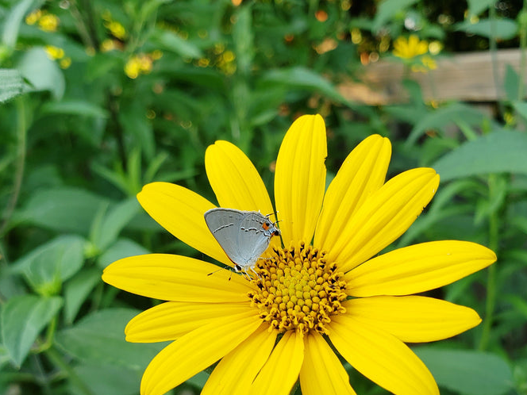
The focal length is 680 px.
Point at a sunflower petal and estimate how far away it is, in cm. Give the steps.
Pixel: (418, 268)
Edge pixels: (348, 283), (493, 252)
Span in the image = √((493 - 348)² + (283 - 252)²) = 148 px
True span ≈ 3.2 cm
Depth = focal length × true span / span in the image = 680 × 3.2 / 148 = 14.7 cm
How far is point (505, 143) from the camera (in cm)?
20.8
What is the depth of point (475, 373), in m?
0.24
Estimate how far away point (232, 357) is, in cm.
15.6
